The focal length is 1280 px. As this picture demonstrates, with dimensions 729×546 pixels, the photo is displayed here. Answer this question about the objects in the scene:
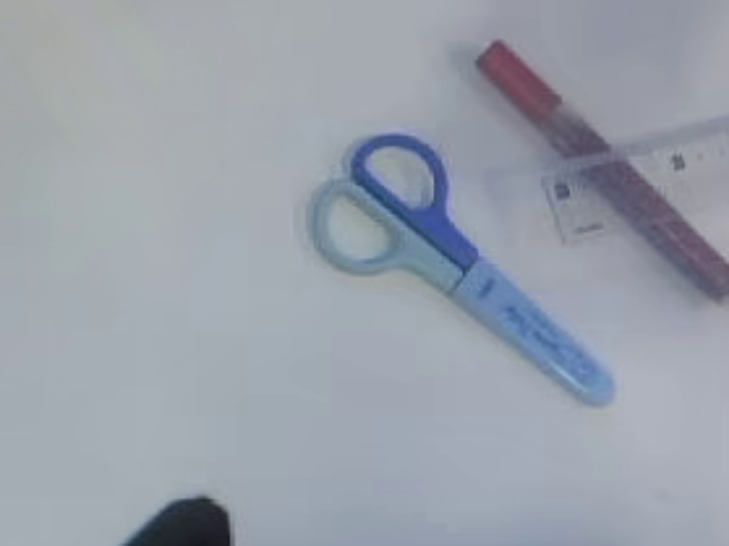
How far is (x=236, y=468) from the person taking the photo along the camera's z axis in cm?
40.6

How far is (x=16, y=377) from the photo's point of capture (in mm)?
395

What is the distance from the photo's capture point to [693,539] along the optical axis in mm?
443

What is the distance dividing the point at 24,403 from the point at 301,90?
13.6 centimetres

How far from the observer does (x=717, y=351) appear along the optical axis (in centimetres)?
46.3

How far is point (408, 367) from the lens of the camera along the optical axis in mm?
429

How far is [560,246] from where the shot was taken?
1.491ft

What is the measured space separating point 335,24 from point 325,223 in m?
0.073

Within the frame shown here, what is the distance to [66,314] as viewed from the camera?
403 mm

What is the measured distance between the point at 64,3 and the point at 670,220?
22.1 cm

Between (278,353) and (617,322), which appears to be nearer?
(278,353)

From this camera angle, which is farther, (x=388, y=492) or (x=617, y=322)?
(x=617, y=322)

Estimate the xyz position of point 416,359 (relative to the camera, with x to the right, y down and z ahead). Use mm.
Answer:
(18, 29, 430)

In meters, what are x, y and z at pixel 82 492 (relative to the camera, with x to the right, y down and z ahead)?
(-0.082, 0.064, 0.392)

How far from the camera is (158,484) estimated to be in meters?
0.398

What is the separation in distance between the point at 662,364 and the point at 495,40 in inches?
5.22

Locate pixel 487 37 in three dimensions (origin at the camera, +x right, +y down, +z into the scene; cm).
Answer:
(4.5, -8.6, 46.6)

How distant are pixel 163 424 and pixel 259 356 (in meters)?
0.036

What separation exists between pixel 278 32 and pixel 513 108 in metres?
0.088

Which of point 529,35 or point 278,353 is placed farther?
point 529,35

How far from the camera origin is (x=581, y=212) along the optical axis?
0.459m
